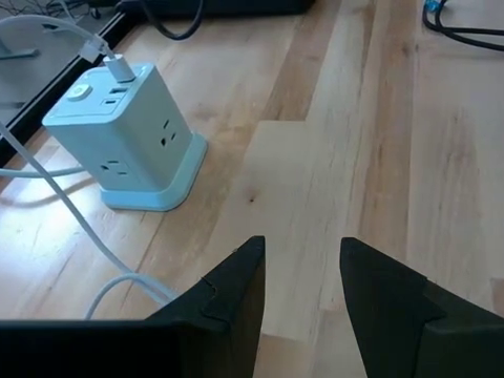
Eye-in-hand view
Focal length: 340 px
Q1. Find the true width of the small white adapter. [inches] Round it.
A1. 3 inches

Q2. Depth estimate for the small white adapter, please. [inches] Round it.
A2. 8 inches

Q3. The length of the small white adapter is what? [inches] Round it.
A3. 5 inches

